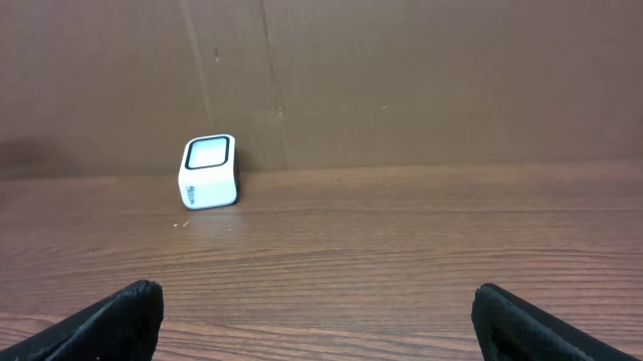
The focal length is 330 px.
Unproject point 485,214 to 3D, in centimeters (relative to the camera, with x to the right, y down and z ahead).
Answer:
(22.9, 4.8, 44.4)

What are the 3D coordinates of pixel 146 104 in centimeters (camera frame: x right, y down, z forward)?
(-34.4, -14.9, 64.7)

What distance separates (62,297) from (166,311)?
144 mm

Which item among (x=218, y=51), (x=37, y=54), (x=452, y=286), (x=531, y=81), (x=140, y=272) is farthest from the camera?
(x=37, y=54)

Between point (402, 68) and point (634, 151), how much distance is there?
416mm

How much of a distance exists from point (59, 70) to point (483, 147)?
2.725 ft

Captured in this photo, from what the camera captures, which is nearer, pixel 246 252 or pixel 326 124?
pixel 246 252

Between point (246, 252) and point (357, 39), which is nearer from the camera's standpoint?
point (246, 252)

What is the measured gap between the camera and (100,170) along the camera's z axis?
2.412ft

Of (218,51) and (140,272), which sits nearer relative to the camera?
(140,272)

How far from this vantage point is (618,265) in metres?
0.337

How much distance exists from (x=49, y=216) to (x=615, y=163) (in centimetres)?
97.8

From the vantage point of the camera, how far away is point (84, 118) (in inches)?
26.90

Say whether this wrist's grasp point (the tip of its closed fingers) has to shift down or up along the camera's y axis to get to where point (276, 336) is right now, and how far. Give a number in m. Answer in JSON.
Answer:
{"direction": "down", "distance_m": 0.112}

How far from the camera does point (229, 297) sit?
354 millimetres

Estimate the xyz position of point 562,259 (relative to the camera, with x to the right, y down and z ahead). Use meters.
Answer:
(0.266, 0.088, 0.353)

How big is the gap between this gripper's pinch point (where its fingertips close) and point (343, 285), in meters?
0.271

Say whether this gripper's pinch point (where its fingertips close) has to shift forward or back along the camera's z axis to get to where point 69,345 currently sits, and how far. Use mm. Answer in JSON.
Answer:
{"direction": "back", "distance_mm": 33}

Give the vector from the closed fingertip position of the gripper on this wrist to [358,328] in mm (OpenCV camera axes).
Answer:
(37, 104, 206)

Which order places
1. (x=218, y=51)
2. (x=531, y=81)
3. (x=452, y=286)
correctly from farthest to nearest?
1. (x=218, y=51)
2. (x=531, y=81)
3. (x=452, y=286)

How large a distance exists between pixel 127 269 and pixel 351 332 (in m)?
0.302

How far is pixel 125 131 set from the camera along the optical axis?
683 millimetres

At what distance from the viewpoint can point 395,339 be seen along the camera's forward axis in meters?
0.286

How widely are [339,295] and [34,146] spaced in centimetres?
79.8

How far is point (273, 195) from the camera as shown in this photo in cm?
56.3

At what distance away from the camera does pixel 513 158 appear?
582 mm

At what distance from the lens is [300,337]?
0.298 metres
